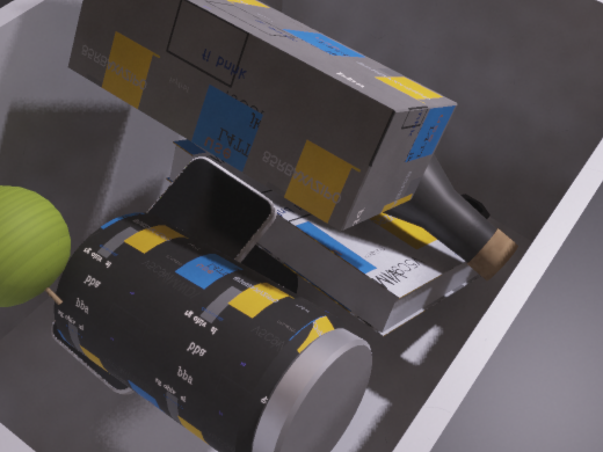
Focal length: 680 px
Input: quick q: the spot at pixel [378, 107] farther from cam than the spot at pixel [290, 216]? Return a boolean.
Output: False
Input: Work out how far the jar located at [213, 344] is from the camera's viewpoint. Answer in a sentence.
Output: The depth is 12.1 in.
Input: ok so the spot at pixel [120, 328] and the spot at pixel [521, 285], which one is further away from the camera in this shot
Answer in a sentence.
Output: It would be the spot at pixel [120, 328].
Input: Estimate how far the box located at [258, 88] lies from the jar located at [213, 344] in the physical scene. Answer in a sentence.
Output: My estimate is 4.7 in.
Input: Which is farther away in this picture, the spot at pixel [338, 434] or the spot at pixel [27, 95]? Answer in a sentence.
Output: The spot at pixel [27, 95] is the farther one.
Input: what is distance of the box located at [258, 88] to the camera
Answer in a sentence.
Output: I'd estimate 12.6 in.
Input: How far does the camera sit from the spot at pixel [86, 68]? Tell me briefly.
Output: 14.5 in.
